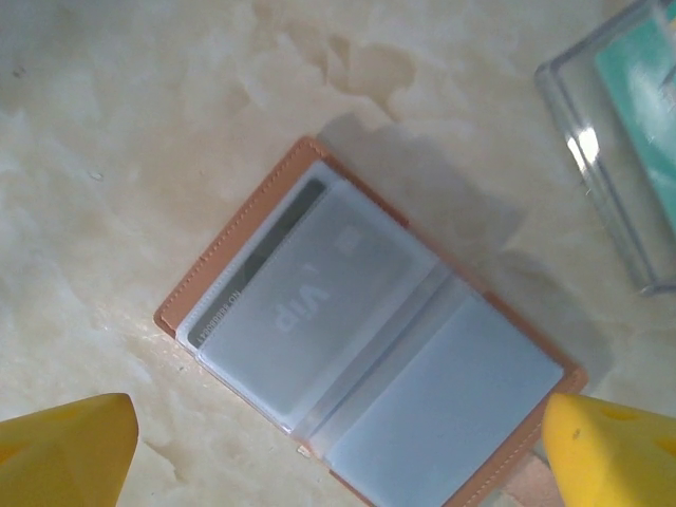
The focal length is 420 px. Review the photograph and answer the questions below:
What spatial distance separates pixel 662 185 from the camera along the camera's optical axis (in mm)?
164

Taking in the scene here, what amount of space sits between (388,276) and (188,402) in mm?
106

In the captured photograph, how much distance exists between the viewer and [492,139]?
17.5 centimetres

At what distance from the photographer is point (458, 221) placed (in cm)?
17.7

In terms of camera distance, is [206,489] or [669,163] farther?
[206,489]

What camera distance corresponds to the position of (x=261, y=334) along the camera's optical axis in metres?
0.170

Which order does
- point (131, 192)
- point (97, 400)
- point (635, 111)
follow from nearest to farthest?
point (97, 400), point (635, 111), point (131, 192)

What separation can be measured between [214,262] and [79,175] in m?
0.075

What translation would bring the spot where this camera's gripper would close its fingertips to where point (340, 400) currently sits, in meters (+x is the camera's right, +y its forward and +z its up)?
(0.000, 0.079, -0.024)

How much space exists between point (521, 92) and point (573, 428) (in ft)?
0.463

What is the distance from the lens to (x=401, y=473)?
0.175m

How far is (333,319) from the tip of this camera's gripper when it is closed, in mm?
77

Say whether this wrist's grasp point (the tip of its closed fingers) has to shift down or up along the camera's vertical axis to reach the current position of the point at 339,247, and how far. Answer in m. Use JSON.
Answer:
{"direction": "up", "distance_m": 0.039}

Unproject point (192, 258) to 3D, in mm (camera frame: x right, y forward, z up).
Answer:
(-64, 183, 0)

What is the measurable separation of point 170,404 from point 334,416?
75mm

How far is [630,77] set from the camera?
154 millimetres

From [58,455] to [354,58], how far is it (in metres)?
0.169

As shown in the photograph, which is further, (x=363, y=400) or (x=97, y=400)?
(x=363, y=400)

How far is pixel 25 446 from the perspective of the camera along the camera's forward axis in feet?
0.221

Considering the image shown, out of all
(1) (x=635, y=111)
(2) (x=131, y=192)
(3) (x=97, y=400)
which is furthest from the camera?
(2) (x=131, y=192)

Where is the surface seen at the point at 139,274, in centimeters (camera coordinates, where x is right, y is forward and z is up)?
(-8.8, 18.5, -0.7)

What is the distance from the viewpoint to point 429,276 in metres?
0.168

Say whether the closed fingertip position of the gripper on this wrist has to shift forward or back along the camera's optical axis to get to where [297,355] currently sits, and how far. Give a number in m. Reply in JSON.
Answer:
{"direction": "forward", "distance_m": 0.077}

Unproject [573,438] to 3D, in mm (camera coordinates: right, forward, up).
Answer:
(48, 83, -37)

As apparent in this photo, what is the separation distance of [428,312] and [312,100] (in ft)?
0.335

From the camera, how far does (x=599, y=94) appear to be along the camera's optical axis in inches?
6.59
